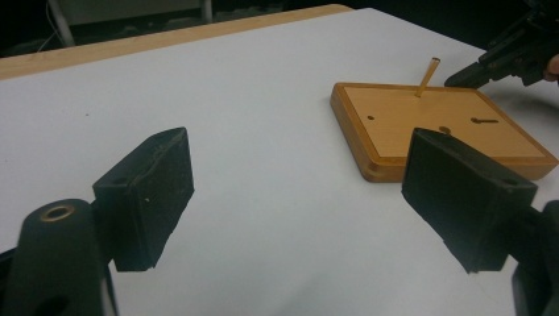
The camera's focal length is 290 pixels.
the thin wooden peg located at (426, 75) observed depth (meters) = 0.289
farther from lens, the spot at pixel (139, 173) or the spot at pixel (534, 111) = spot at pixel (534, 111)
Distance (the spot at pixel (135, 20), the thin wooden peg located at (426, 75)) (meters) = 1.758
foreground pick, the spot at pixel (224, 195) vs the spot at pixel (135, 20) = spot at pixel (224, 195)
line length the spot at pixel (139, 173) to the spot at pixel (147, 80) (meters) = 0.265
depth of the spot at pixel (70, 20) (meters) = 1.311
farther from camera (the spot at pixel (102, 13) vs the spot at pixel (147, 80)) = spot at pixel (102, 13)
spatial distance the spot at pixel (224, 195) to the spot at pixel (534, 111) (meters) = 0.398
